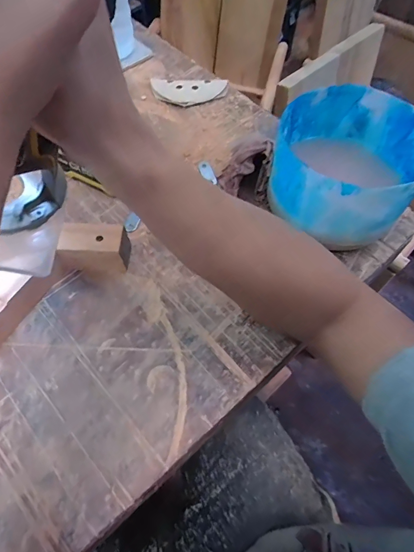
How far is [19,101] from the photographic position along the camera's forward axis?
0.424ft

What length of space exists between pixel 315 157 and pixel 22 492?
1.583ft

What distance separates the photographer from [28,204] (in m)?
0.262

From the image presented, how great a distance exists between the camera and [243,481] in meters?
0.571

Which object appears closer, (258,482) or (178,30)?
(258,482)

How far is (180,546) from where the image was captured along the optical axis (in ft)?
1.735

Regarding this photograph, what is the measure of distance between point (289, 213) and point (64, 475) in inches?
13.06

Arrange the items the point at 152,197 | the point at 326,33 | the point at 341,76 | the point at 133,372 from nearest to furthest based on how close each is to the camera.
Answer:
the point at 152,197 → the point at 133,372 → the point at 341,76 → the point at 326,33

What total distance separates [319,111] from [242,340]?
0.913ft

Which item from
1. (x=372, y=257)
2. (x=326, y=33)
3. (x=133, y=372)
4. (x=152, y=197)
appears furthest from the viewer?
(x=326, y=33)

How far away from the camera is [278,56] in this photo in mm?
1233

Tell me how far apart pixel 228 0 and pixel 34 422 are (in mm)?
1373

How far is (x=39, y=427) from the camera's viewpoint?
13.39 inches

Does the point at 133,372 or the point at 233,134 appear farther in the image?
the point at 233,134

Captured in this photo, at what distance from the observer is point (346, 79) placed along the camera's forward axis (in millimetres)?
938

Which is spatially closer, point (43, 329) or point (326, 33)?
point (43, 329)

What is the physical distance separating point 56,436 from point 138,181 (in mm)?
254

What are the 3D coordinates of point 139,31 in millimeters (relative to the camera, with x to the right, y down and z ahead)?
(-122, -442, 661)

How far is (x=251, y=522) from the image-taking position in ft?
1.780

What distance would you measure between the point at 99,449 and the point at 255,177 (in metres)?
0.345

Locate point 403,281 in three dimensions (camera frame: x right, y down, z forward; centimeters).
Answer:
(78.9, 2.3, 152.6)

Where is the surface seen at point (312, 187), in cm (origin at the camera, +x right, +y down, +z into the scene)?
(10.0, -8.4, 35.5)

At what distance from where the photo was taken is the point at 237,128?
1.784ft
